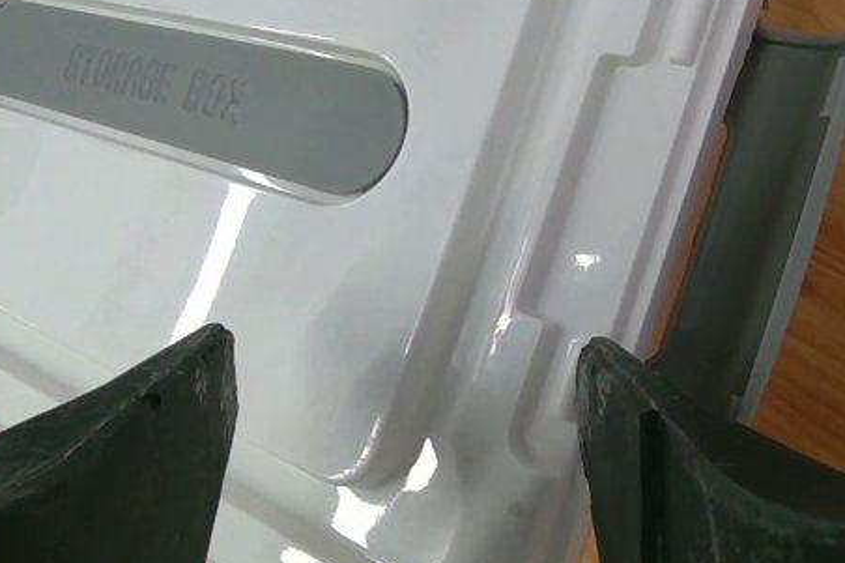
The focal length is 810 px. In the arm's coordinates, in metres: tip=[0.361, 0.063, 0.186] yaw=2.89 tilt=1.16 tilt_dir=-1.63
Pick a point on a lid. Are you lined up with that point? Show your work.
Lid: at (296, 98)
Going straight down, the gripper lands at: (432, 356)
Gap right in the image ≈ -0.037 m
Gap up in the image ≈ 0.062 m
Image right, in the arm's axes = (cos(yaw), sin(yaw)) = (cos(2.89), sin(2.89)) = (-0.969, 0.249)
Image up, in the arm's axes = (-sin(yaw), cos(yaw)) = (-0.249, -0.969)
Move = gap right × image right + gap up × image up = -0.037 × (-0.969, 0.249) + 0.062 × (-0.249, -0.969) = (0.020, -0.069) m
Target = tip + move = (0.361, 0.063) + (0.020, -0.069) = (0.381, -0.006) m
Length of the move = √(0.020² + (-0.069)²) = 0.072 m
Lined up (within 0.02 m)? 0.072 ≥ 0.02, so no
